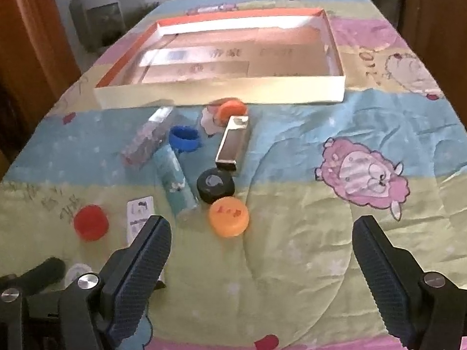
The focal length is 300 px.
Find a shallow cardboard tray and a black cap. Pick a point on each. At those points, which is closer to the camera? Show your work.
Shallow cardboard tray: pixel (221, 94), depth ≈ 31.9 cm
Black cap: pixel (215, 186), depth ≈ 22.9 cm
Compare the depths: 22.9 < 31.9
Answer: black cap
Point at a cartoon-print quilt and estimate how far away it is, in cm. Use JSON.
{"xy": [317, 244], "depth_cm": 19.7}
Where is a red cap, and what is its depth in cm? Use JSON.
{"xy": [90, 222], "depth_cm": 21.0}
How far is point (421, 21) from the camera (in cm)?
92.8
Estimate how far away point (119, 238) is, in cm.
21.0
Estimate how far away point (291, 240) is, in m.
0.202
